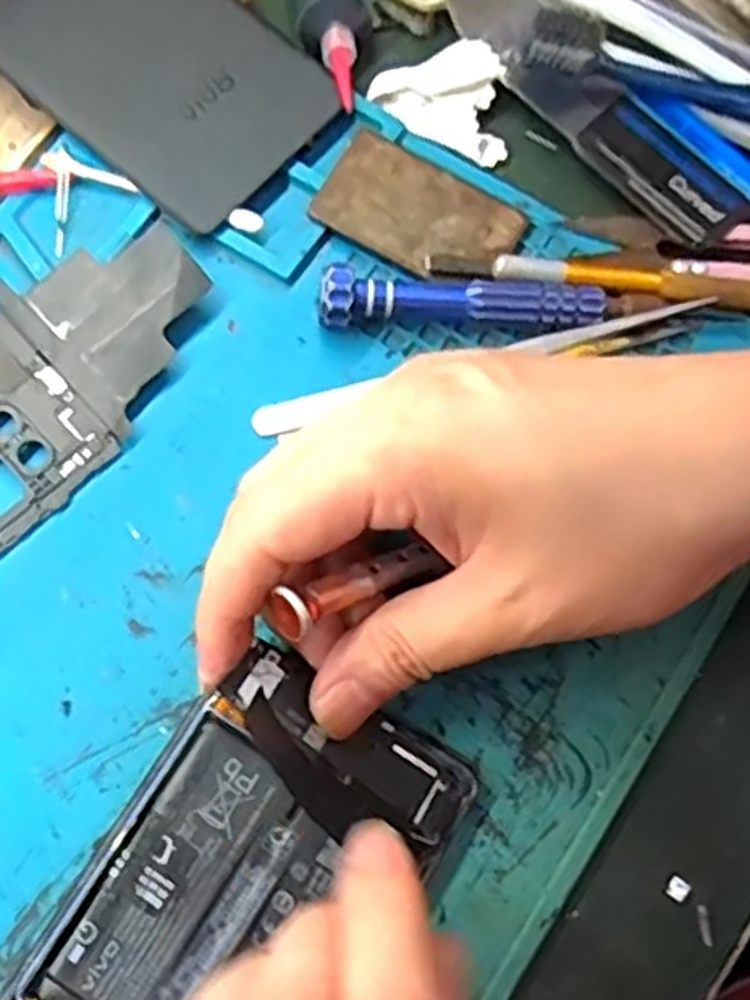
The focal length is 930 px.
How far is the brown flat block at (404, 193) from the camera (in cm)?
28.7
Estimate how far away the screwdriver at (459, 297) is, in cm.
27.4
